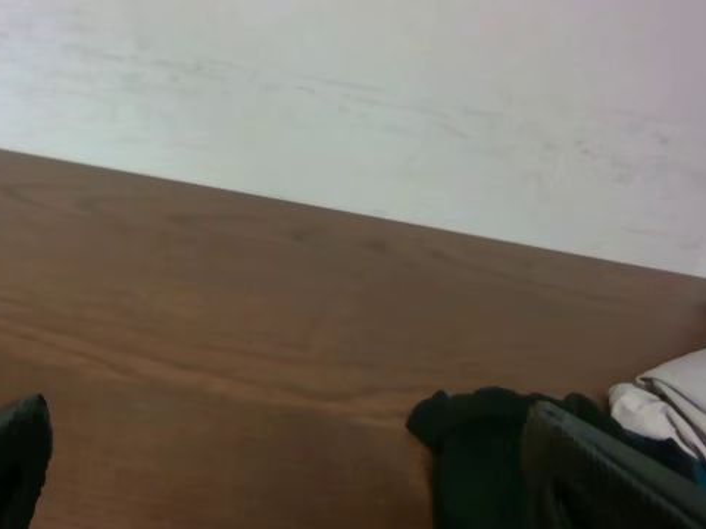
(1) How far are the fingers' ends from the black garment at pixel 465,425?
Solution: 236 millimeters
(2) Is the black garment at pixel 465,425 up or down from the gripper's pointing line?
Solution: down
